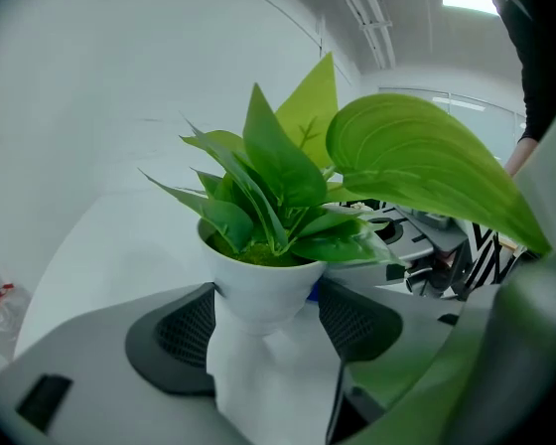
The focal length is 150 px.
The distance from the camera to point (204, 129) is 574mm.
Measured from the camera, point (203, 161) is 633mm away.
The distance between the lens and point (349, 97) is 1426mm.
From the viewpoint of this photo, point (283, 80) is 758mm away.
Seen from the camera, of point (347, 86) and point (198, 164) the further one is point (347, 86).
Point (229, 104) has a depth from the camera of 608mm.
